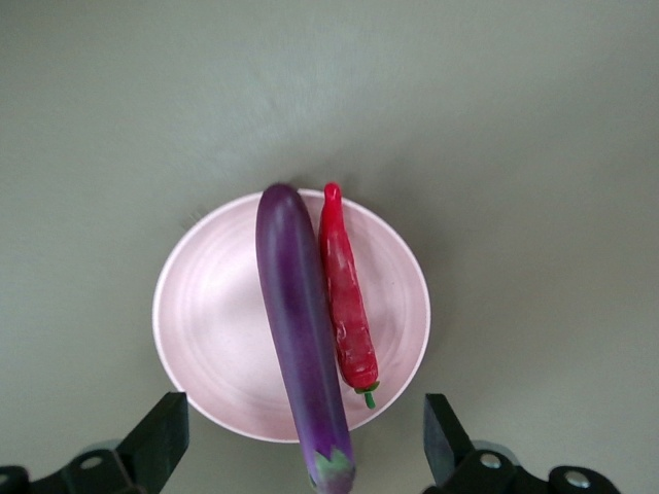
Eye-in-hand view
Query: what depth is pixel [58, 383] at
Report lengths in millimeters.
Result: 316 mm
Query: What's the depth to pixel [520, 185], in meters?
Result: 0.299 m
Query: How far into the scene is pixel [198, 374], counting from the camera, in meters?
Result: 0.305 m
